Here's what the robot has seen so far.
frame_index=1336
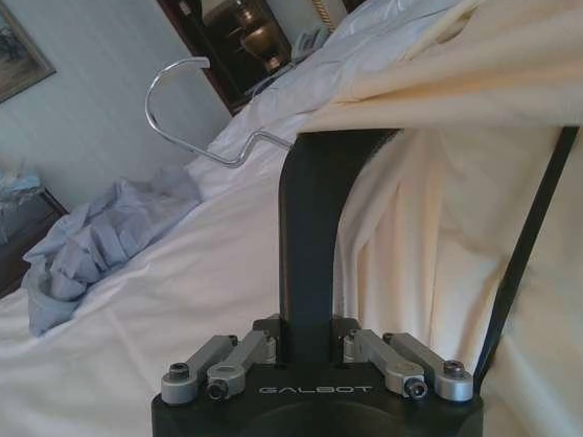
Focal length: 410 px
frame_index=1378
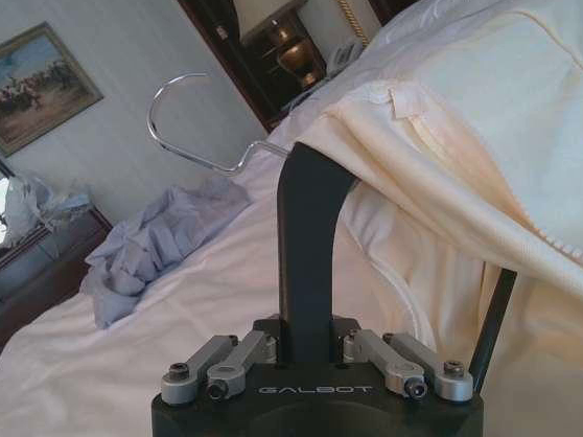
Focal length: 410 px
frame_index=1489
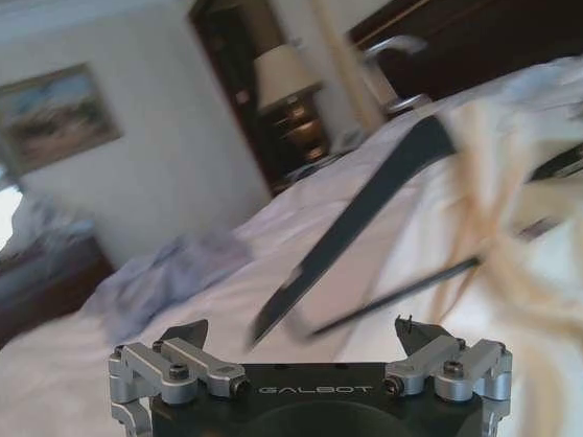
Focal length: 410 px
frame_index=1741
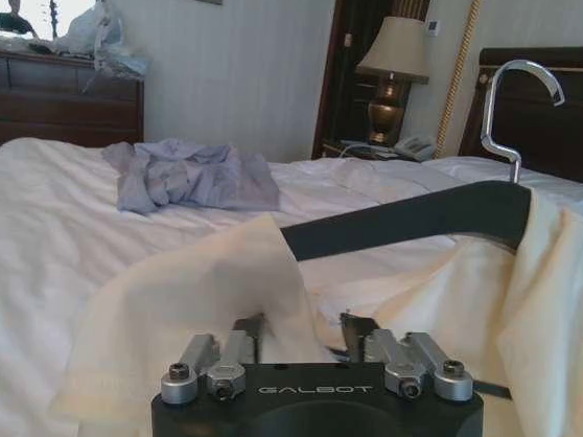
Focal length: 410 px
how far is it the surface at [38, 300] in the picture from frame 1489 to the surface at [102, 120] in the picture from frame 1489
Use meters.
Just about 1.41 m.
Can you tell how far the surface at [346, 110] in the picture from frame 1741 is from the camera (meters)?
It's 3.53 m away.
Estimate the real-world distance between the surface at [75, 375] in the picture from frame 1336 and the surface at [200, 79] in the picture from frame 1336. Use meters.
Roughly 3.17 m.
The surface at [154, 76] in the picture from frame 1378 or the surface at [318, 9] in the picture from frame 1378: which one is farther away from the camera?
The surface at [154, 76] in the picture from frame 1378 is deeper.
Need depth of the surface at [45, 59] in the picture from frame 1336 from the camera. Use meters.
Maybe 2.73 m.
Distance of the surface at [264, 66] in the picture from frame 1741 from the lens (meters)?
3.33 m from the camera.
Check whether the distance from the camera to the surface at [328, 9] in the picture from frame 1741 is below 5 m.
Yes
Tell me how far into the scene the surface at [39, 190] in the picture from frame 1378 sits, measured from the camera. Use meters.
2.39 m from the camera.
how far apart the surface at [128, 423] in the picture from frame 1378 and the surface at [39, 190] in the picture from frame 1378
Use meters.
It's about 2.44 m.
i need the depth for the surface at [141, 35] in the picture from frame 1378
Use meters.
It's 3.09 m away.
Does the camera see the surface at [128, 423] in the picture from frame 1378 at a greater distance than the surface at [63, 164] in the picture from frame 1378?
No
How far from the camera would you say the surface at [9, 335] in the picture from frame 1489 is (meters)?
2.34 m from the camera.
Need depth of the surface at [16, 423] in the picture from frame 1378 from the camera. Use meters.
It's 0.57 m away.
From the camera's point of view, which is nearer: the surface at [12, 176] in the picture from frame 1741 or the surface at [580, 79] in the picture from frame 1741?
The surface at [12, 176] in the picture from frame 1741 is the nearer one.
